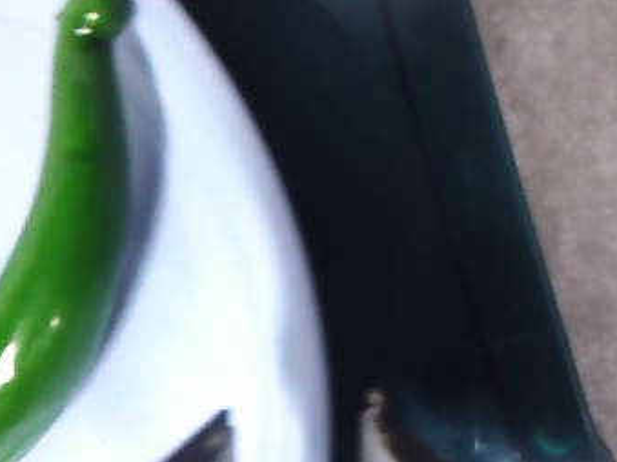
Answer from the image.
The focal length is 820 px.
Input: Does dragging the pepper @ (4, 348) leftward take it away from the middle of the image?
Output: yes
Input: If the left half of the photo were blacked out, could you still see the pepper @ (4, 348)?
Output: no
